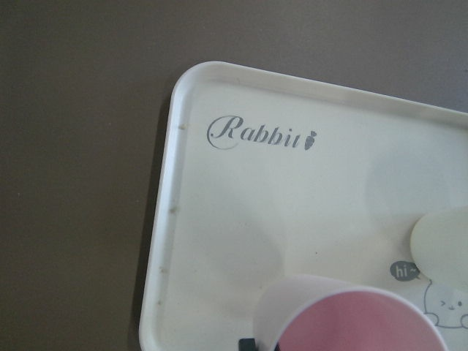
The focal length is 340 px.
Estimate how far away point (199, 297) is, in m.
0.24
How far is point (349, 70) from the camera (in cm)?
29.2
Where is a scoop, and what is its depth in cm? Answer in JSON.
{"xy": [439, 235], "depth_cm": 25.3}
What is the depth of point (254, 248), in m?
0.25
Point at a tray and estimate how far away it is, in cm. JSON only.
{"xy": [325, 199], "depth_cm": 27.0}
